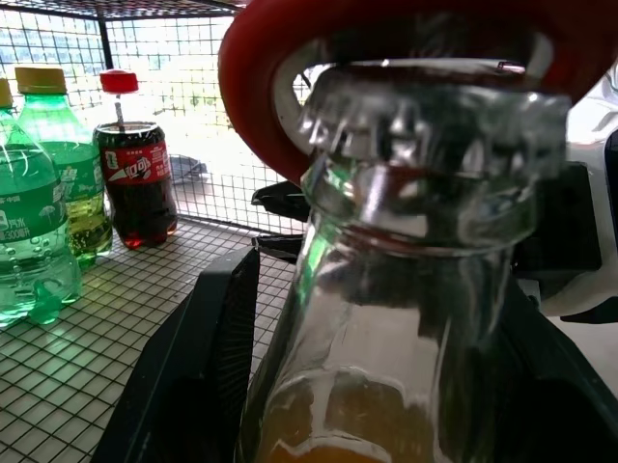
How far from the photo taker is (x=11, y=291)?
243mm

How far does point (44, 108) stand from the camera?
11.04 inches

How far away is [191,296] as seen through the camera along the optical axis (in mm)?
71

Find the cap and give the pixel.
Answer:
[434,92]

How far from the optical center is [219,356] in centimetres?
6.4

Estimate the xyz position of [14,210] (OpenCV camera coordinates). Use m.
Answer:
(-0.176, -0.012, 0.223)

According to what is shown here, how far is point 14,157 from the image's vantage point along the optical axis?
0.228 metres

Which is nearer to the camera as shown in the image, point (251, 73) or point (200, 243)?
point (251, 73)

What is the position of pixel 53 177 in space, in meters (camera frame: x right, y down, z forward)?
(-0.167, -0.036, 0.245)

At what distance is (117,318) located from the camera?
274 millimetres

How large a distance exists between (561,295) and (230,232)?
0.320 metres

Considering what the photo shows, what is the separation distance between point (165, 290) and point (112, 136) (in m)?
0.141

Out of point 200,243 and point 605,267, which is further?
point 200,243

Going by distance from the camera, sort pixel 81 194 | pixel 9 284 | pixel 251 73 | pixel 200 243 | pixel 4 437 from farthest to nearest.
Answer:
pixel 200 243, pixel 81 194, pixel 9 284, pixel 4 437, pixel 251 73

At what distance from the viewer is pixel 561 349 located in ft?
0.213

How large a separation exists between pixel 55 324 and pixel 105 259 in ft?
0.299

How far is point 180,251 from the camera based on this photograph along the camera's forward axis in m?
0.367

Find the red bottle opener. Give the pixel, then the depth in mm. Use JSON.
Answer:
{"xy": [289, 87], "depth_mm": 65}

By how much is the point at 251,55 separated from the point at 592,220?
12.3cm
